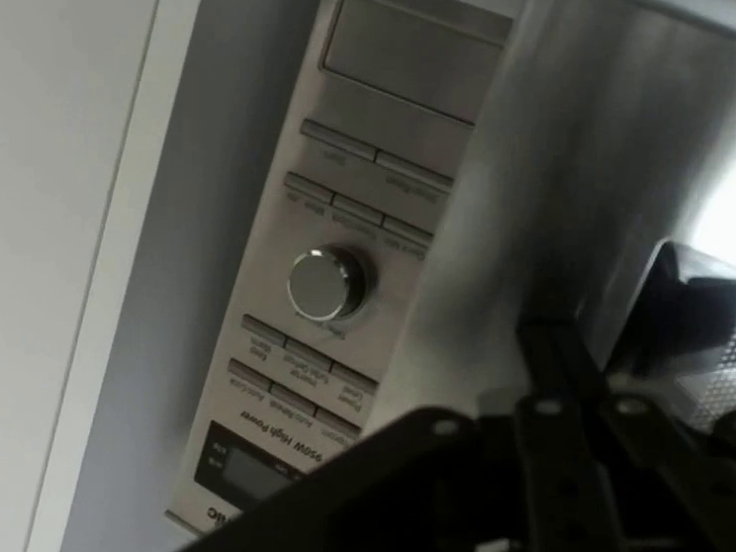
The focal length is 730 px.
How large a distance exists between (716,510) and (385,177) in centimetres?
19.9

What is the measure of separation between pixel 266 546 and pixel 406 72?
0.205m

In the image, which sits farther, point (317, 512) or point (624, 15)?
point (624, 15)

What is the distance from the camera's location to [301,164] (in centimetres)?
28.6

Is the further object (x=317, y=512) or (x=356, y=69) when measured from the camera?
(x=356, y=69)

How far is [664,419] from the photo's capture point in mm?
119

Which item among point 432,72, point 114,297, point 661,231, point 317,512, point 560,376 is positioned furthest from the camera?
point 114,297

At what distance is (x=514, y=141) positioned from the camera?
0.546ft

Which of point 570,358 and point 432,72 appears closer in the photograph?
point 570,358

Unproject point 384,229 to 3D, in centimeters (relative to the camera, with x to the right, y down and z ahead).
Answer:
(0.6, -1.8, 27.5)

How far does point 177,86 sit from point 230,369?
0.117m

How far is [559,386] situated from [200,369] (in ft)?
0.875

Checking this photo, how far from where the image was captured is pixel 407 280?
27.4cm

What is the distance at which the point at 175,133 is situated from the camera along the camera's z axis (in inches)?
11.60

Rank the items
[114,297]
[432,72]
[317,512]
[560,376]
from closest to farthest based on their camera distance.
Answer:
[317,512]
[560,376]
[432,72]
[114,297]

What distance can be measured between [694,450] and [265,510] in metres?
0.062

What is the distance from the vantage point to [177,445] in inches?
15.12

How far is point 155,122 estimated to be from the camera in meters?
0.293

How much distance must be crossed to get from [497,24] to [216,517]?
0.238 m

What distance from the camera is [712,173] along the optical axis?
158 mm

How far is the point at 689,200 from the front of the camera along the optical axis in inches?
6.36

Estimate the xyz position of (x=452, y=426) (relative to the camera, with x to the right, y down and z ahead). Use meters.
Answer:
(0.014, 0.025, 0.117)

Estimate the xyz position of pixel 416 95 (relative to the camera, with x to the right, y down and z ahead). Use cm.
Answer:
(1.8, -6.5, 26.3)
